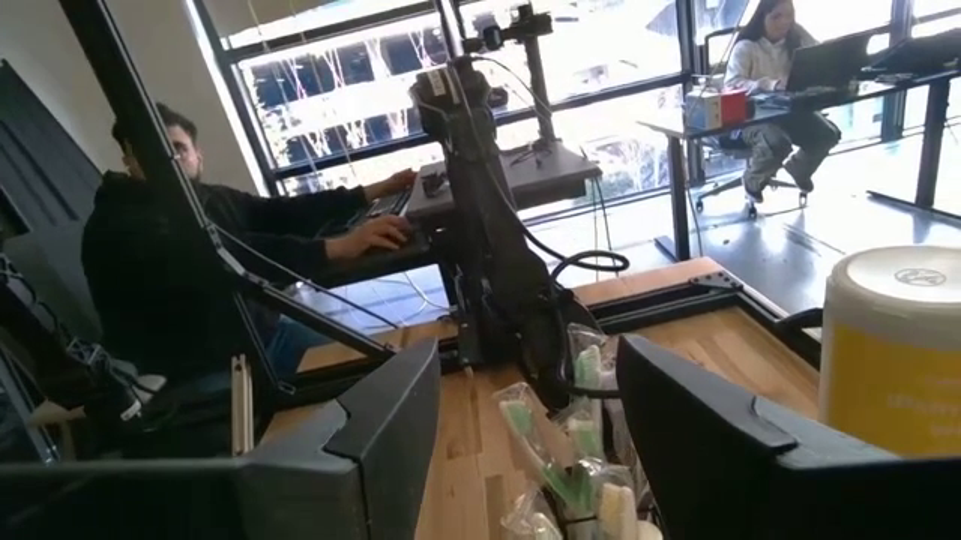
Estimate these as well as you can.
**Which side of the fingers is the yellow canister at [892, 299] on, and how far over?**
25.3 centimetres to the right

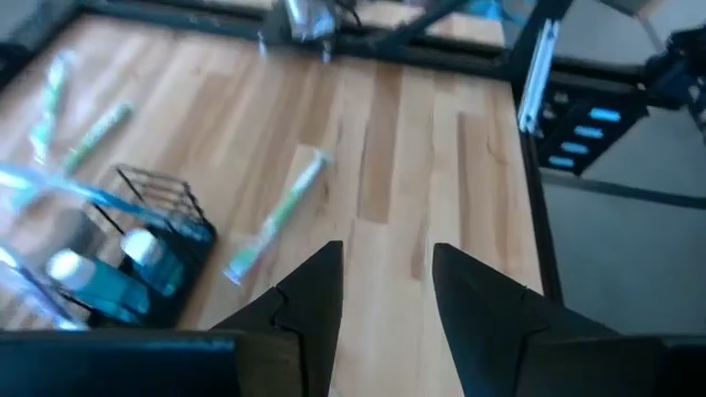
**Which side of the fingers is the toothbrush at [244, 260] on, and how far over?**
12.9 centimetres to the left

